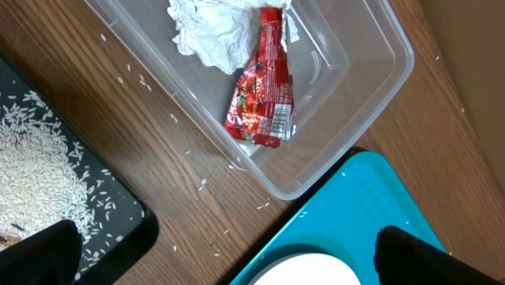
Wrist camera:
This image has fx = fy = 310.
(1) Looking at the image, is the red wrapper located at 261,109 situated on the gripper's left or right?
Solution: right
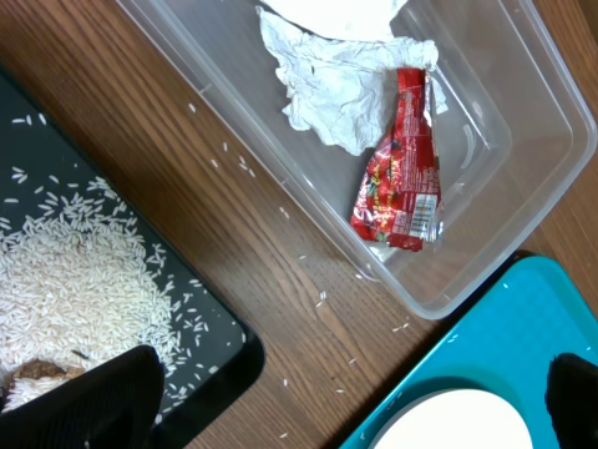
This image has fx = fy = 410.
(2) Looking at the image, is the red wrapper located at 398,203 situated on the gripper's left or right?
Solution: right
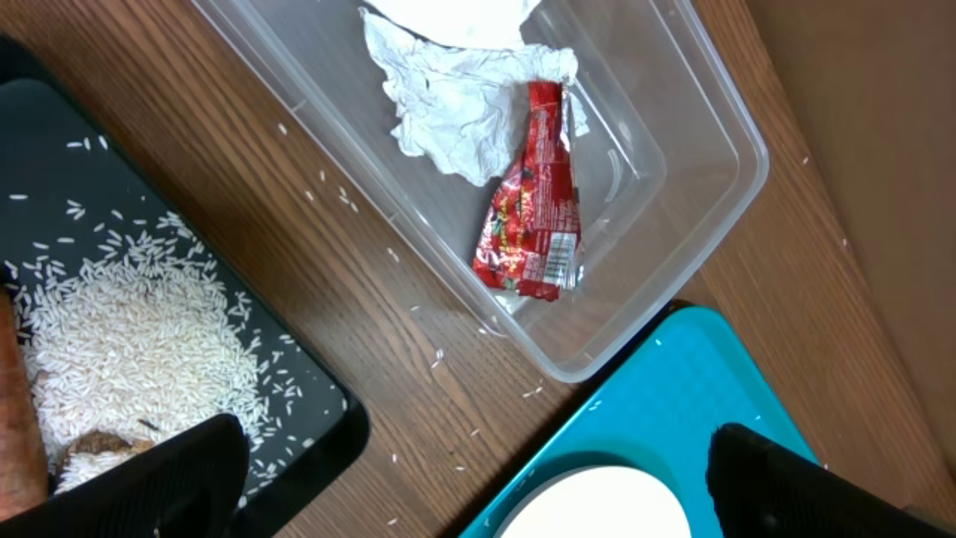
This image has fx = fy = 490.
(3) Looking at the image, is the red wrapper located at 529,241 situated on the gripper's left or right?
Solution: right
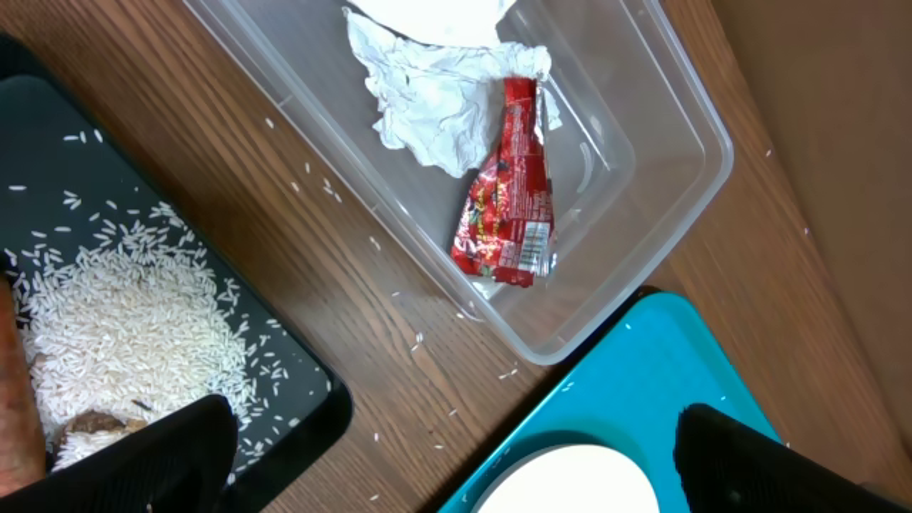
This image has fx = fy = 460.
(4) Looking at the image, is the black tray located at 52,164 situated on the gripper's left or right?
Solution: left
